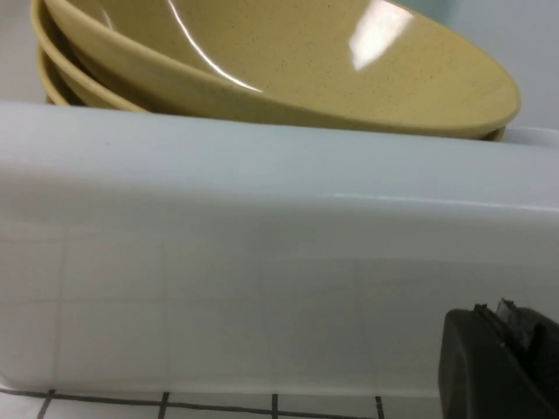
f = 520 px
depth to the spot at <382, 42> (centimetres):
32.9
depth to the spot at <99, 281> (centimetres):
15.9
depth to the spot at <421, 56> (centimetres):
30.9
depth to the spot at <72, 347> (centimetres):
19.2
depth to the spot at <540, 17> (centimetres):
44.6
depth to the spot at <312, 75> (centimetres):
33.9
